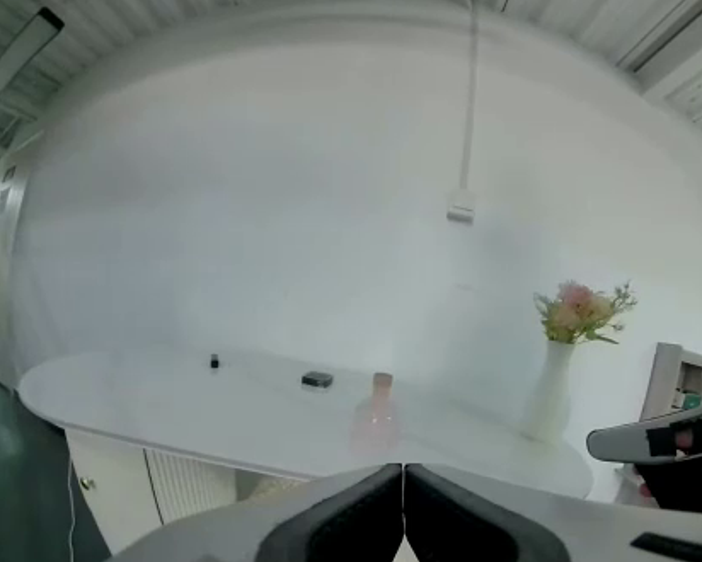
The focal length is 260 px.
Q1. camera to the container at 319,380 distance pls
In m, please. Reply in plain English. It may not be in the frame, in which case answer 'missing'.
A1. Looks like 0.575 metres.

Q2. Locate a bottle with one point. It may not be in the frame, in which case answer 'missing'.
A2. 379,404

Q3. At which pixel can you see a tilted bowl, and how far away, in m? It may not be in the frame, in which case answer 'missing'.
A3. missing

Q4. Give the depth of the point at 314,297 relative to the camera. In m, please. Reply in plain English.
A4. Looks like 0.825 metres.

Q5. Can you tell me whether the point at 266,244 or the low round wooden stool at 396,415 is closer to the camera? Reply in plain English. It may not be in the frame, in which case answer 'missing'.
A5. missing

